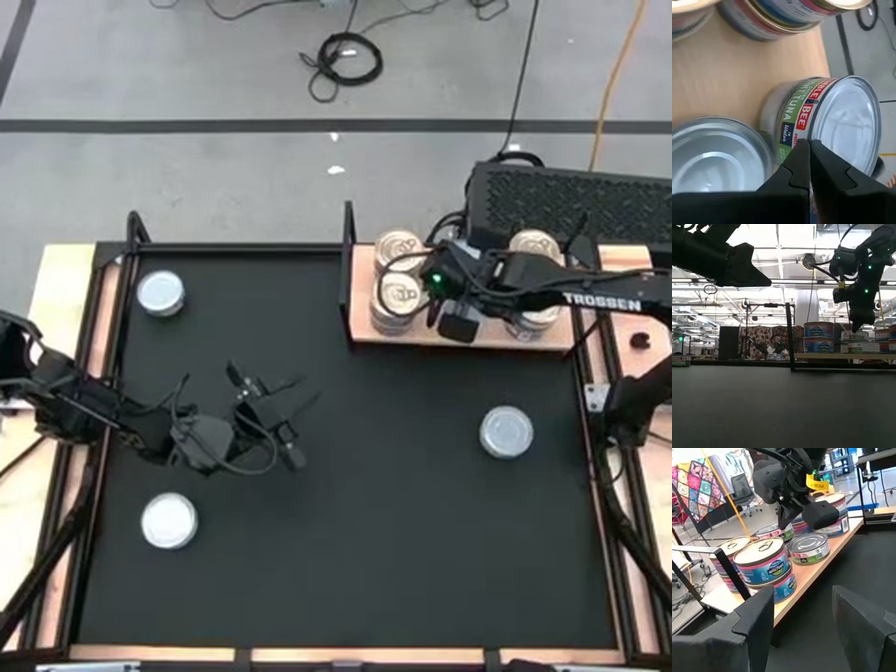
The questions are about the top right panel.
[request] Tell me the distance from the viewpoint to the silver-lidded green tin at pixel [828, 121].
A: 12.3 cm
B: 46.2 cm
C: 23.9 cm
D: 6.4 cm
[reply] A
[request] Tell me the distance from the viewpoint to the surface at [799, 132].
A: 44.3 cm
B: 6.1 cm
C: 11.9 cm
D: 22.9 cm
[reply] C
[request] Tell me the distance from the viewpoint to the surface at [880, 63].
A: 291.3 cm
B: 176.1 cm
C: 106.5 cm
[reply] B
[request] Tell me the distance from the viewpoint to the surface at [814, 82].
A: 27.3 cm
B: 13.9 cm
[reply] B
[request] Tell me the distance from the viewpoint to the surface at [760, 39].
A: 16.6 cm
B: 9.1 cm
[reply] A
[request] Tell me the distance from the viewpoint to the surface at [837, 142].
A: 54.0 cm
B: 109.4 cm
C: 13.1 cm
D: 26.6 cm
[reply] C
[request] If I'm looking through this camera, how far away is the surface at [773, 79]?
A: 17.9 cm
B: 72.4 cm
C: 36.0 cm
[reply] A
[request] If you measured straight from the surface at [760, 39] to the silver-lidded green tin at pixel [828, 121] with a ruler, what would you get?
A: 9.0 cm
B: 4.6 cm
C: 1.2 cm
D: 2.4 cm
[reply] A
